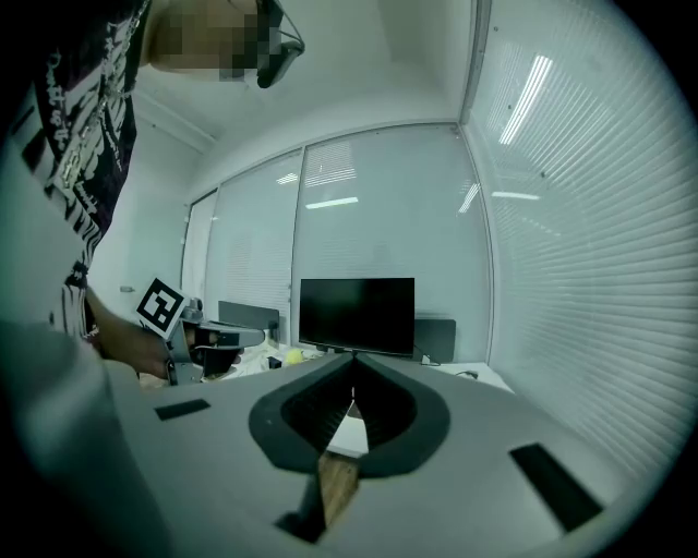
Determine whether the point at x=319, y=254 or the point at x=248, y=161 is closer to the camera.

point at x=319, y=254

Please compute the straight-line distance between the point at x=319, y=254 and the point at x=248, y=161. (in centimetres) Number only.

152.5

Measure the point at x=413, y=191 to the point at x=217, y=347, straight line. (in centimetres) Number only.

113.9

Work out whether the point at x=259, y=332 or the point at x=217, y=347 is the more distant one.

point at x=259, y=332

Tell me: the point at x=413, y=191 or the point at x=226, y=197, which is nearer the camera?

point at x=413, y=191

